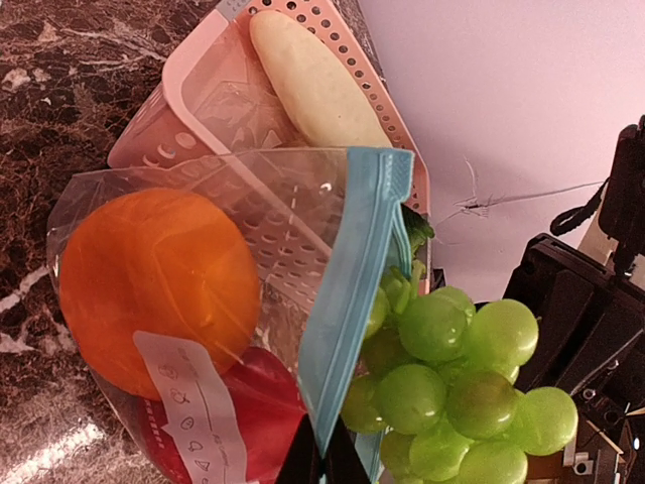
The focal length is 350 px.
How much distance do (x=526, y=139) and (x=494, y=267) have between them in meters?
0.277

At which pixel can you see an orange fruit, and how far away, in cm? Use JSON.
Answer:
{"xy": [151, 282], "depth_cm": 10.2}

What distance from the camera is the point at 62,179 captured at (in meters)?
0.141

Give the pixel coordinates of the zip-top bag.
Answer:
[272, 202]

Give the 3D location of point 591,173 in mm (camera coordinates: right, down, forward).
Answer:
(537, -134, 511)

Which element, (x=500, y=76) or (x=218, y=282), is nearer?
(x=218, y=282)

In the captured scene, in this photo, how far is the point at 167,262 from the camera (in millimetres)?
100

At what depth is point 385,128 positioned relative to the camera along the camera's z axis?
344mm

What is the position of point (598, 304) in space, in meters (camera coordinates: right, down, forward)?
(0.124, 0.027, 0.114)

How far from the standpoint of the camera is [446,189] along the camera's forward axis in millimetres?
677

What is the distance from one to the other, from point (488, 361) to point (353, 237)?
5.2cm

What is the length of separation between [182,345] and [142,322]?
0.055 ft

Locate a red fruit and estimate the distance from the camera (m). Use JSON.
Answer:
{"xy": [264, 413], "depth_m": 0.119}

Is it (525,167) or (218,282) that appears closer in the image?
(218,282)

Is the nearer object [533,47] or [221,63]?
[221,63]

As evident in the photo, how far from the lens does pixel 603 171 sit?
1.625 ft

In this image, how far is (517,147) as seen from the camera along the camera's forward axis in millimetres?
578

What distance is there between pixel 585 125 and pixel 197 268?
71.7cm

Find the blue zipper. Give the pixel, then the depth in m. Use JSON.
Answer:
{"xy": [353, 272], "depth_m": 0.079}

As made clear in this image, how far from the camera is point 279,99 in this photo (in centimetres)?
27.1

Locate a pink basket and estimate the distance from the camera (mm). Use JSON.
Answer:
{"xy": [202, 91], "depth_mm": 223}

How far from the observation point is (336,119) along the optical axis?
25.7cm
